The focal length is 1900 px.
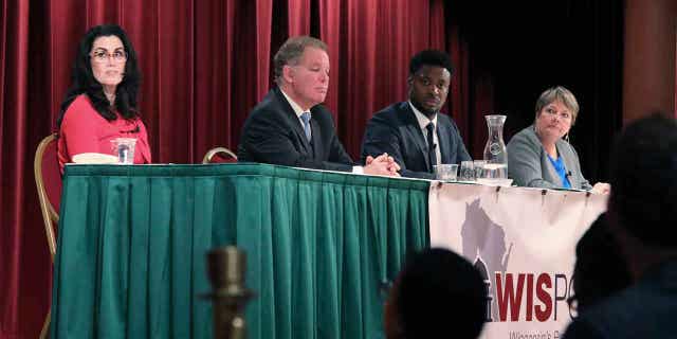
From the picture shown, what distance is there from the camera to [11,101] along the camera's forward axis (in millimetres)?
9148

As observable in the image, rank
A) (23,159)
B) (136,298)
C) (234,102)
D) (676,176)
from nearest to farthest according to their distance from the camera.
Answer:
1. (676,176)
2. (136,298)
3. (23,159)
4. (234,102)

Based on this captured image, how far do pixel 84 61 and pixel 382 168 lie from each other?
1.79 metres

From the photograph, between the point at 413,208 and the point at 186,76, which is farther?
the point at 186,76

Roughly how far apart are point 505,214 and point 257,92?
169 inches

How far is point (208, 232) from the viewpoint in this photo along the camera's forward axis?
551 cm

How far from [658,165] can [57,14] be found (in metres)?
7.46

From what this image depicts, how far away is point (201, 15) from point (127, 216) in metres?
5.46

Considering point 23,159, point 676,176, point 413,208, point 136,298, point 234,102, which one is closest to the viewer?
point 676,176

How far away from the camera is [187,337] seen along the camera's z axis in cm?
552

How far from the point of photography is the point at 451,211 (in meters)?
6.86

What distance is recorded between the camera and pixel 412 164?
9.13m

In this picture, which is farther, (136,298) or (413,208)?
(413,208)

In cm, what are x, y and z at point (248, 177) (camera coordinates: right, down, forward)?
(-26, 2, 552)

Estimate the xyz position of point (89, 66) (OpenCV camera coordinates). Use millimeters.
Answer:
(-1063, -440, 8109)

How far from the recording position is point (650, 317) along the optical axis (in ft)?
7.34

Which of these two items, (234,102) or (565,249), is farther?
(234,102)

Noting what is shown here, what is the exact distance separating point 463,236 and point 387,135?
2228mm

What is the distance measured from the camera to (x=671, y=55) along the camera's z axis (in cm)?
1328

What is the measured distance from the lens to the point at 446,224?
682 centimetres

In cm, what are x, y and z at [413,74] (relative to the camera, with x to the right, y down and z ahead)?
(37, -48, 955)

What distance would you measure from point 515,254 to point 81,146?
1751mm

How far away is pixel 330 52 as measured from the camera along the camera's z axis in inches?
496
